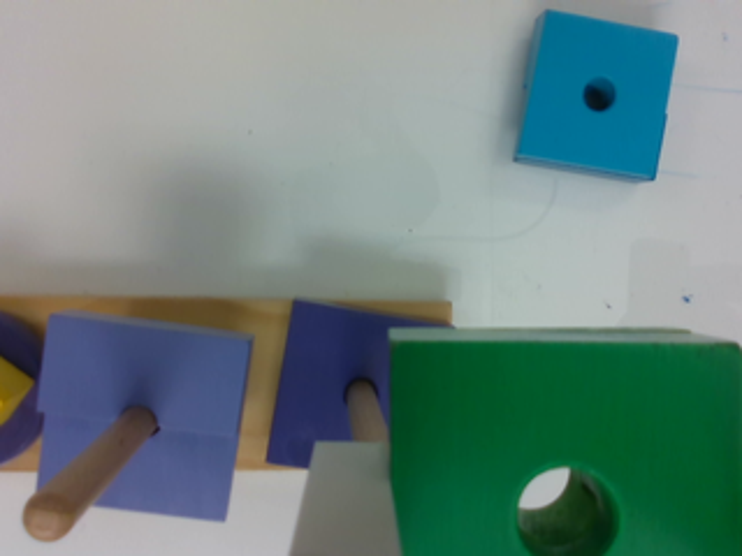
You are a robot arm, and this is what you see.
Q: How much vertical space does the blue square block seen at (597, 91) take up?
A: 2.6 cm
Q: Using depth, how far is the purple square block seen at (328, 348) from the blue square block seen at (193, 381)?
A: 7.4 cm
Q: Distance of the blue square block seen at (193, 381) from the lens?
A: 27.6 cm
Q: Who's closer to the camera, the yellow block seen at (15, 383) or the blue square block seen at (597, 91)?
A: The yellow block
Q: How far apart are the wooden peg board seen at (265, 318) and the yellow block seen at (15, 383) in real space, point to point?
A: 11.1 cm
